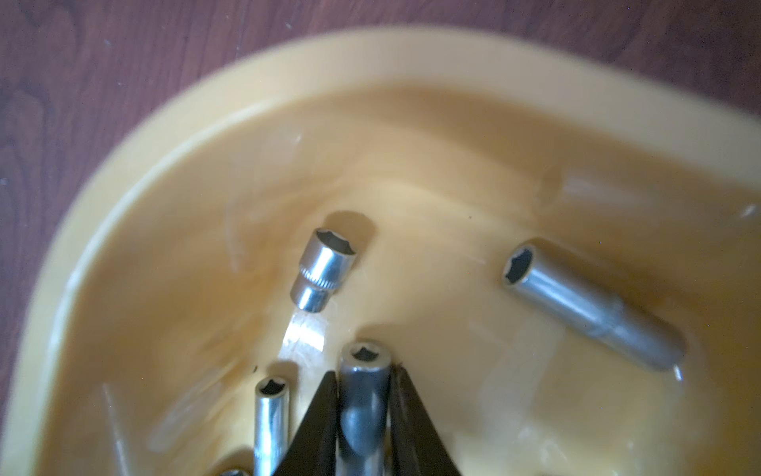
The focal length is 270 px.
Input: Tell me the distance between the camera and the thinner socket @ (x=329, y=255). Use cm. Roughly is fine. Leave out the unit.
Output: 8
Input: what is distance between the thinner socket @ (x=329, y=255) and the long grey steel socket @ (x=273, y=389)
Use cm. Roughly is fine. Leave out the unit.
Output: 5
